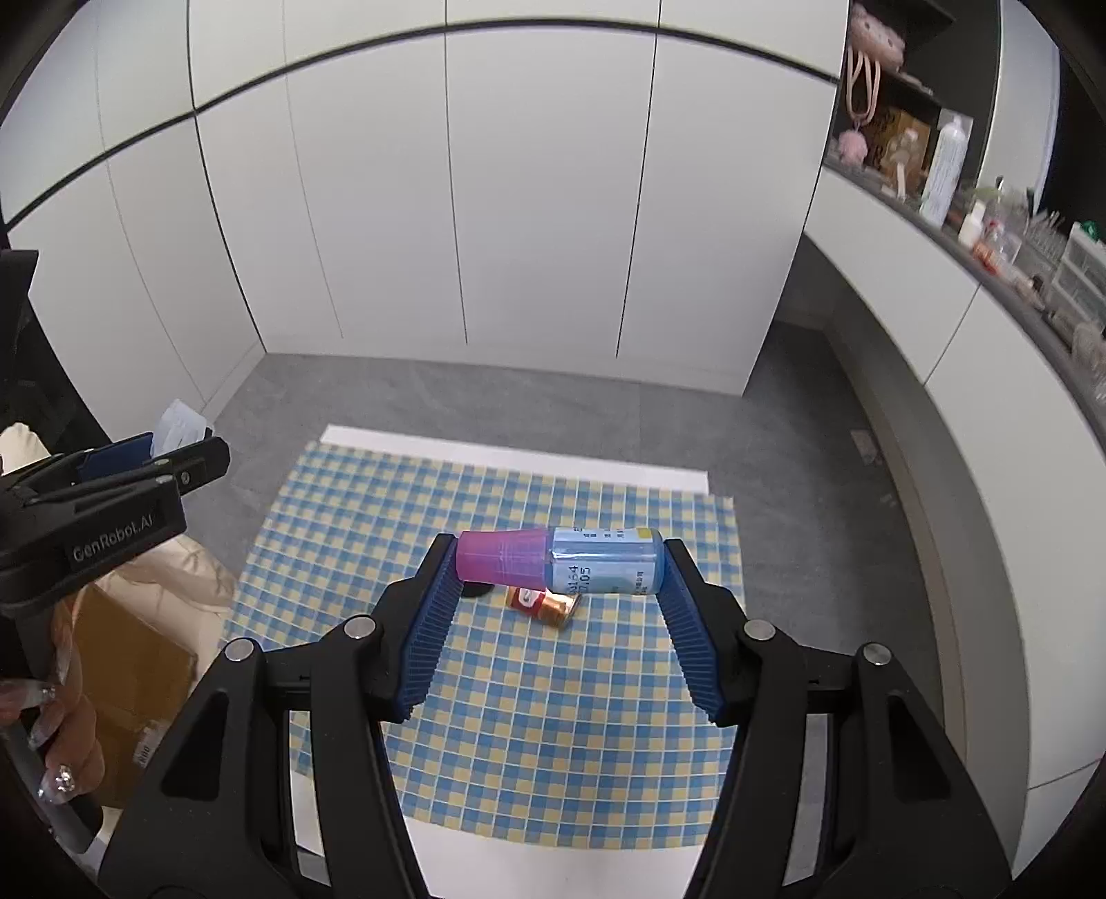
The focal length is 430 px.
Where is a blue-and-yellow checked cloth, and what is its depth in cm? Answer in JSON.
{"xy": [543, 735], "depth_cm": 33.2}
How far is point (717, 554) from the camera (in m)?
0.467
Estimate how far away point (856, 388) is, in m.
1.396
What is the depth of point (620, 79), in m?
0.689
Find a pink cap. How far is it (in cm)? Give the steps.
Location: (489, 557)
Edge pixels: (456, 554), (545, 559)
Size in pixels = √((545 − 456)² + (559 − 554)²) = 89 px
Physical size ≈ 2.4 cm
Depth = focal length × physical size / size in pixels = 430 × 2.4 / 89 = 11.6 cm
